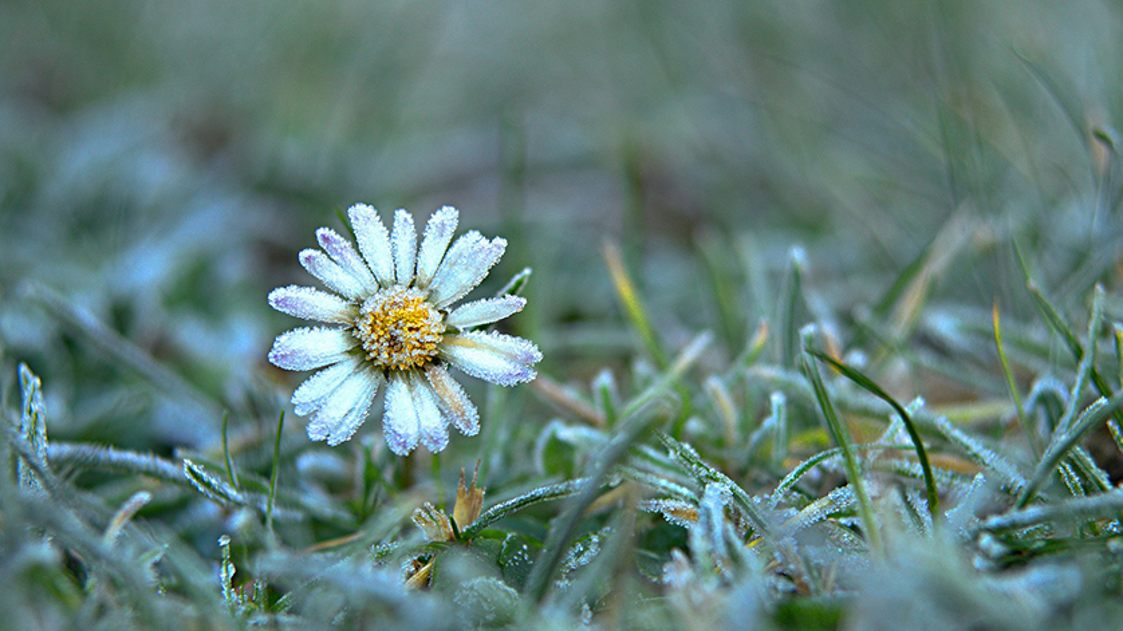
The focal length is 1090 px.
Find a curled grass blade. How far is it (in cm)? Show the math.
Position in the image: (843, 445)
Endpoints: (803, 332), (883, 552)
Apparent span = √((883 - 803)² + (552 - 332)²) = 234 px
True span ≈ 1.9 cm
Distance from the camera = focal length × true span / apparent span = 1090 × 1.9 / 234 = 8.9 cm
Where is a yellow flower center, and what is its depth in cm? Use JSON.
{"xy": [400, 328], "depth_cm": 9.0}
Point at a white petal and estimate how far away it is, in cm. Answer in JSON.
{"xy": [492, 357], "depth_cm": 8.9}
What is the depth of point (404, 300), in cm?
9.1
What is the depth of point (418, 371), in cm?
9.1
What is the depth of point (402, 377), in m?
0.090
